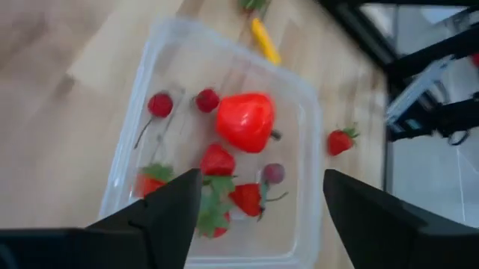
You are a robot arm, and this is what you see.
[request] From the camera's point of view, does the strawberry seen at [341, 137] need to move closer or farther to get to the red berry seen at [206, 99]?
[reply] Closer
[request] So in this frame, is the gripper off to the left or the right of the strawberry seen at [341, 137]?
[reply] Left
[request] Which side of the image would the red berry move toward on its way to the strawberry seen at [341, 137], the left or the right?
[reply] Right
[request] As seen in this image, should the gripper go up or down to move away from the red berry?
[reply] Down
